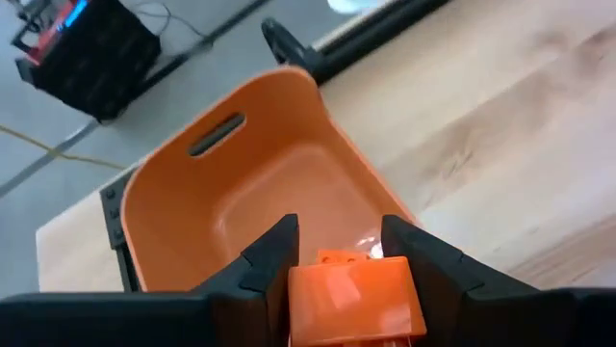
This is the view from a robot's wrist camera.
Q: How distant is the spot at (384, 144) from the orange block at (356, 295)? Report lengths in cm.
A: approx. 17.9 centimeters
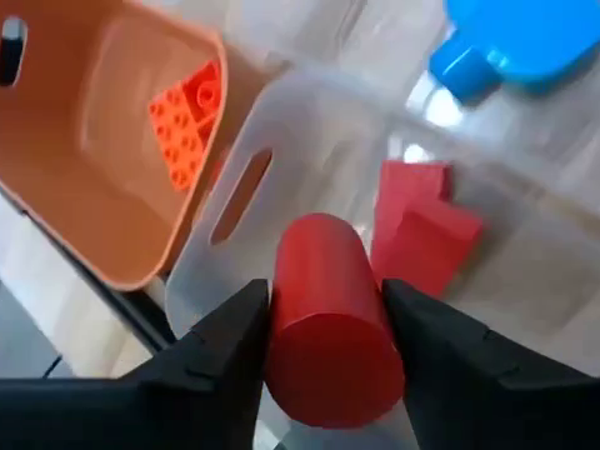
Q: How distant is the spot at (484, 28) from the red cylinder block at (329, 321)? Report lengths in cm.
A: approx. 15.1 centimeters
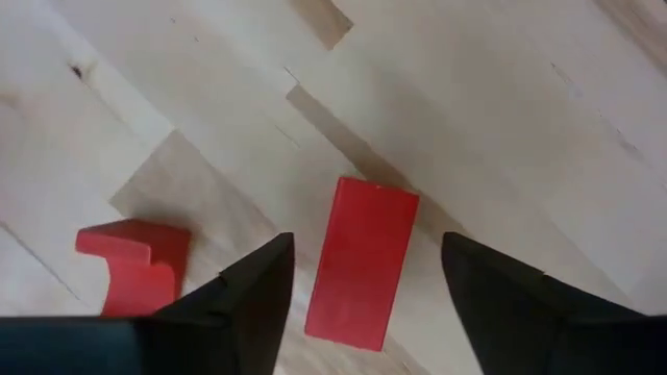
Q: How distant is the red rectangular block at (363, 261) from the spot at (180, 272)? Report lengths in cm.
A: approx. 8.5 centimeters
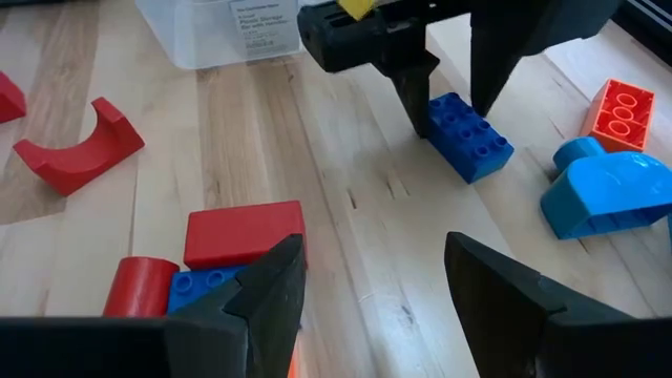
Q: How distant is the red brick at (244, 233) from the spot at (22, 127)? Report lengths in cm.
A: approx. 22.0 centimeters
